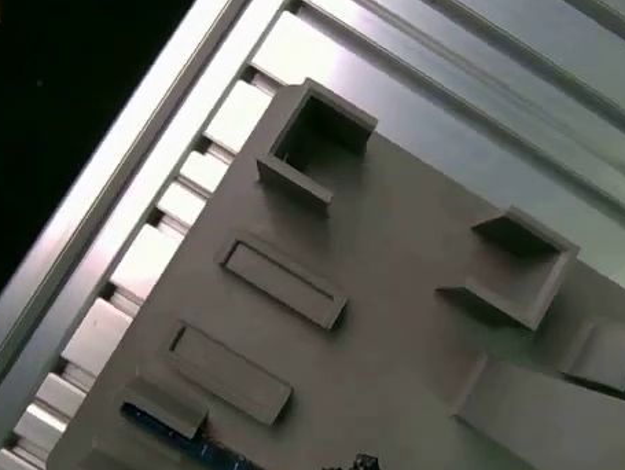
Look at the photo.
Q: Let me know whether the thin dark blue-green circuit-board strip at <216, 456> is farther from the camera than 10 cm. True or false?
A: True.
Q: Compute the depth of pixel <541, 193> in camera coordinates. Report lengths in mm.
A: Looking through the camera, pixel <541, 193> is about 260 mm away.
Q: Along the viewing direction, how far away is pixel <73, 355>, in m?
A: Pixel <73, 355> sits 0.240 m from the camera.
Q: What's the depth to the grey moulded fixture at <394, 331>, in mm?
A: The grey moulded fixture at <394, 331> appears at a camera distance of 242 mm.
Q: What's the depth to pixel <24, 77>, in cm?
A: Pixel <24, 77> sits 106.0 cm from the camera.
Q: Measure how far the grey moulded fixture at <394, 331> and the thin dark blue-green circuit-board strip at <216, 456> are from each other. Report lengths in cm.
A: The actual distance between the grey moulded fixture at <394, 331> and the thin dark blue-green circuit-board strip at <216, 456> is close to 9.3 cm.
